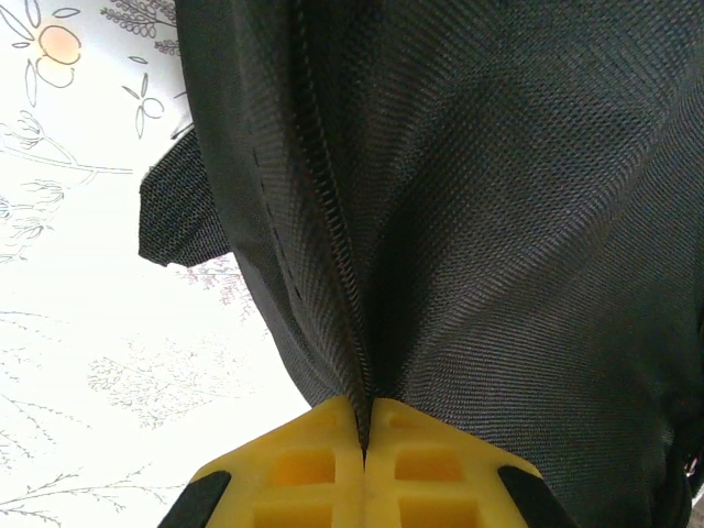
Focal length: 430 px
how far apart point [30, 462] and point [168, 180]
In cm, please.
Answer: 13.3 cm
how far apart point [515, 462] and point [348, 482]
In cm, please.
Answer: 2.6 cm
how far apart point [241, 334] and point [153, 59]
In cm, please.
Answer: 11.4 cm
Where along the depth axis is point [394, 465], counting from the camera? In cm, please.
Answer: 6.9 cm
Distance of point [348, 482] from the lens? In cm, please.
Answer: 6.2 cm
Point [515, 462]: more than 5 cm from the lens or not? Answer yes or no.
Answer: yes
